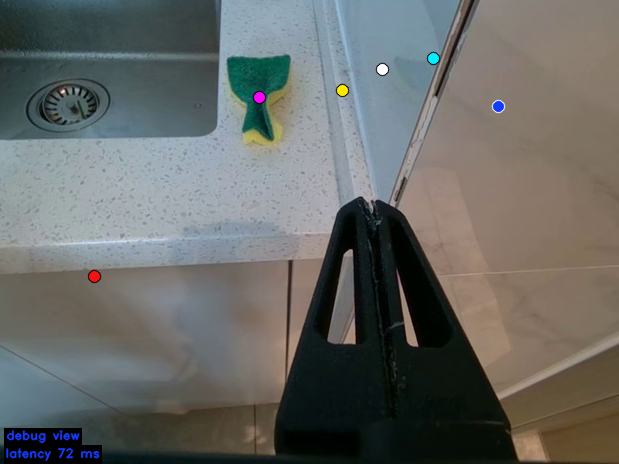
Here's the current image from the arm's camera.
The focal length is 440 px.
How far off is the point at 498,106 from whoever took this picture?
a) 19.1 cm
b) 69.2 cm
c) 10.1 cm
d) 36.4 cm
a)
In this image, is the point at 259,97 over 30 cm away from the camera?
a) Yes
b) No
a)
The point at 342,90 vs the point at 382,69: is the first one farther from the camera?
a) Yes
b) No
a)
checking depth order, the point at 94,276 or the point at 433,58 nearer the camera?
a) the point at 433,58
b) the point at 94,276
a)
